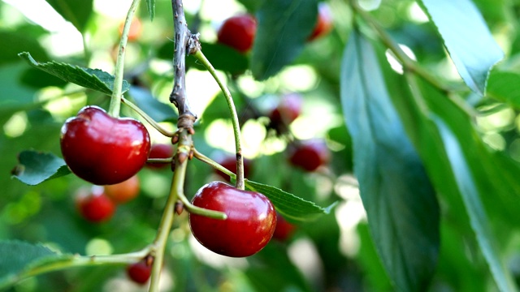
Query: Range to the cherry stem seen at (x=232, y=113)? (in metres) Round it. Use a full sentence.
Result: The cherry stem seen at (x=232, y=113) has a depth from the camera of 0.21m.
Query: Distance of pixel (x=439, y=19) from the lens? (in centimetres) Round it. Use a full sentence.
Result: The camera is separated from pixel (x=439, y=19) by 26cm.
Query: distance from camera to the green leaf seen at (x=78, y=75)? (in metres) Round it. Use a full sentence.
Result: The camera sees the green leaf seen at (x=78, y=75) at a depth of 0.21m.
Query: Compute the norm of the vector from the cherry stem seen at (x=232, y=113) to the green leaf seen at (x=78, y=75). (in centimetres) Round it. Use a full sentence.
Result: The Euclidean distance from the cherry stem seen at (x=232, y=113) to the green leaf seen at (x=78, y=75) measures 4cm.
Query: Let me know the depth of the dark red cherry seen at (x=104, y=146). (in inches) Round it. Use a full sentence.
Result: The range from the camera to the dark red cherry seen at (x=104, y=146) is 8in.
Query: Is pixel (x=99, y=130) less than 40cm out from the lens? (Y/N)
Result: Y
